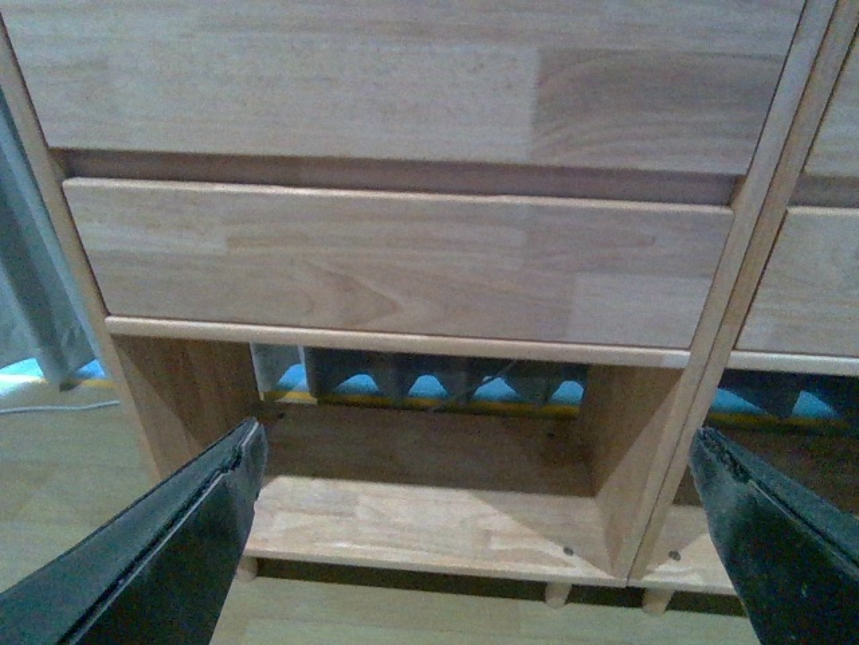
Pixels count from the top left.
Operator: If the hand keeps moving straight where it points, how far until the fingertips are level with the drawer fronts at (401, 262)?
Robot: 31.4 cm.
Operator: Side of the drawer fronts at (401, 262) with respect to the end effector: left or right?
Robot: Left.
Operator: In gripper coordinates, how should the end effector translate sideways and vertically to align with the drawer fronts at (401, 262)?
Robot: Left: 3.0 cm, then down: 9.6 cm.
